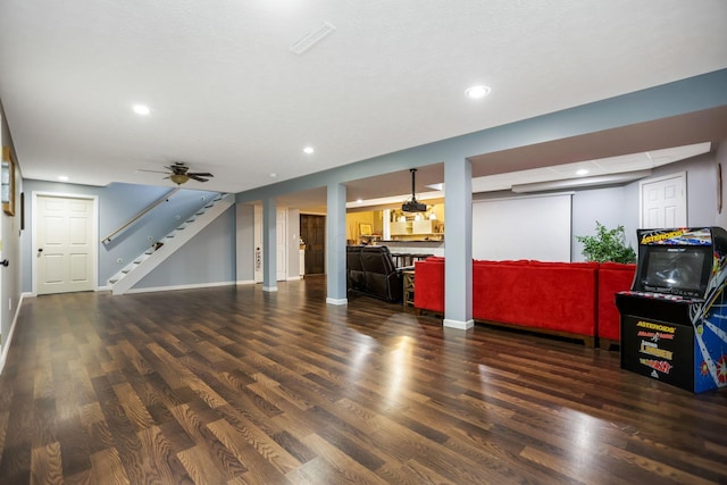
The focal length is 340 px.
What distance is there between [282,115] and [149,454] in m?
3.13

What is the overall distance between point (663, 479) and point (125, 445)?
2.72 meters

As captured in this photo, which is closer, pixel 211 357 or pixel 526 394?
pixel 526 394

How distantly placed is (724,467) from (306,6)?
3.26 meters

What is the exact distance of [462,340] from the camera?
3.85 meters

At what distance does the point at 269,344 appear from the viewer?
371 cm

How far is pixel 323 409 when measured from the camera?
225 cm

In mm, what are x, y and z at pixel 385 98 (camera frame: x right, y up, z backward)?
(213, 1385, -3219)

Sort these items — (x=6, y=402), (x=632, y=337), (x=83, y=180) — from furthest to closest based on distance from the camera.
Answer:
(x=83, y=180), (x=632, y=337), (x=6, y=402)

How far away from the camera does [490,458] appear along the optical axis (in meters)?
1.72

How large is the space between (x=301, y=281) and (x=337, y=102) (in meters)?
7.32

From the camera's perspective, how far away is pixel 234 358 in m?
3.28

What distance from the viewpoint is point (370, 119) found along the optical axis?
378 cm

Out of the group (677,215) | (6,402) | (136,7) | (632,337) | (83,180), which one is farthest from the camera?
(83,180)

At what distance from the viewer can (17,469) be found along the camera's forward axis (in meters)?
1.66

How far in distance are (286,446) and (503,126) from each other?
3821 mm

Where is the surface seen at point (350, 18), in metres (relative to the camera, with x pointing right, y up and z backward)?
(-0.08, 1.38, -2.07)

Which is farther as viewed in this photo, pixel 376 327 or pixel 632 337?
pixel 376 327

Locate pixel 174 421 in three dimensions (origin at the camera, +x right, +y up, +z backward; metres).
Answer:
(-1.18, -1.12, -2.10)

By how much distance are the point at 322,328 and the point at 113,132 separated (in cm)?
354

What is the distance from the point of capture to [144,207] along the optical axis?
28.1 feet

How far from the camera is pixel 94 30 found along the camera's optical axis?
2.14m

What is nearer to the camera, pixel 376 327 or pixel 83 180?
pixel 376 327
